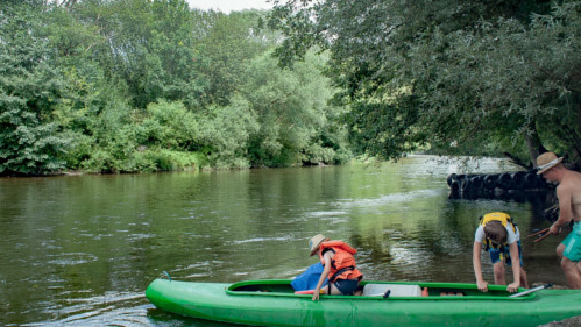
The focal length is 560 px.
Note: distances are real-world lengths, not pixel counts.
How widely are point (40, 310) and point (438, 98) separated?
6.12 m

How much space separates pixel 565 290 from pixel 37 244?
9822 millimetres

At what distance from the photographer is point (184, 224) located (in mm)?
14338

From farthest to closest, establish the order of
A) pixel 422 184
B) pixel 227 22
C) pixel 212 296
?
pixel 227 22
pixel 422 184
pixel 212 296

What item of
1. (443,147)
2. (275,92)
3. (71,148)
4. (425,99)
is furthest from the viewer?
(275,92)

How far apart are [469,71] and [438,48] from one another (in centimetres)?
105

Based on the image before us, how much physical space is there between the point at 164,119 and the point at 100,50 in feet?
33.9

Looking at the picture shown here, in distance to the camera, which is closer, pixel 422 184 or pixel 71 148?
pixel 422 184

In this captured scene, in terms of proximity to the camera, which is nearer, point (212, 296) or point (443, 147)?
point (212, 296)

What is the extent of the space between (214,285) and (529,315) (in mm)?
3568

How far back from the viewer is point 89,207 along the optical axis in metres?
17.6

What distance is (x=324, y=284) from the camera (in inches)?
254

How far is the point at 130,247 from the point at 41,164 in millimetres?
24271

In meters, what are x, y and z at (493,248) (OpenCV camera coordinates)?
(2.36, 1.00, 6.58)

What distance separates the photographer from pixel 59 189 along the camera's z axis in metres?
24.1

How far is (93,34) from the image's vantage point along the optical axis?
4037cm

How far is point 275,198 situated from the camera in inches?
812

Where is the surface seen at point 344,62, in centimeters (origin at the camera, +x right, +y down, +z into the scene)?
(110, -208, 1168)

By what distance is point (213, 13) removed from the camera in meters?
55.3

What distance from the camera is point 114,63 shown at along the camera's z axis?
46484 millimetres

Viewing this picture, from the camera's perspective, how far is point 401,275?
8707mm

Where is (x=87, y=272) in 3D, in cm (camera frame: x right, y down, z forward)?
(-334, 180, 907)

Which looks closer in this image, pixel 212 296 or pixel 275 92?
pixel 212 296
